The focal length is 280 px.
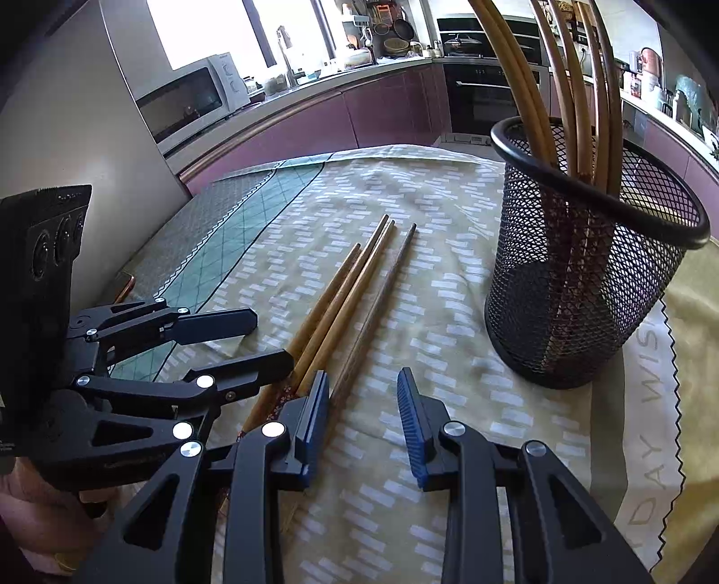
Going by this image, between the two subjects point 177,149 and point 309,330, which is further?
point 177,149

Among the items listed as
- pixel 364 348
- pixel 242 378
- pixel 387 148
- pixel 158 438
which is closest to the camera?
pixel 158 438

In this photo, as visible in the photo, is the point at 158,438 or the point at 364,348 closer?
the point at 158,438

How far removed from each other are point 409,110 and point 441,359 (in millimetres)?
1796

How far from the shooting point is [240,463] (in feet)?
0.203

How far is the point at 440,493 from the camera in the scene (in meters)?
0.094

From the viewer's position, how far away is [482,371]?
0.121m

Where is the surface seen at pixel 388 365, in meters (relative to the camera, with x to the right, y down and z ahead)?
(0.014, 0.027, 0.138)

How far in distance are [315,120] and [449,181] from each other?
0.778 m

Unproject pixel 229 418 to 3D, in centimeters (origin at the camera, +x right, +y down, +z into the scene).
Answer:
(-7.5, 6.2, 13.8)

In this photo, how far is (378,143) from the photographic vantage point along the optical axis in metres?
1.154

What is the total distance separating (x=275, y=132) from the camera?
643mm

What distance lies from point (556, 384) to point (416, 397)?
0.072 metres

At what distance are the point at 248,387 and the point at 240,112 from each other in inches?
35.45

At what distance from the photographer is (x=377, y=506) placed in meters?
0.097

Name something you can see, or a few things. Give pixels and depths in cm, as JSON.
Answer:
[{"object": "microwave", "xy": [189, 103], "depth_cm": 53.3}]

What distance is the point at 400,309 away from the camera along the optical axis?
0.514 feet

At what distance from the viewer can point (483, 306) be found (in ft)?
0.475
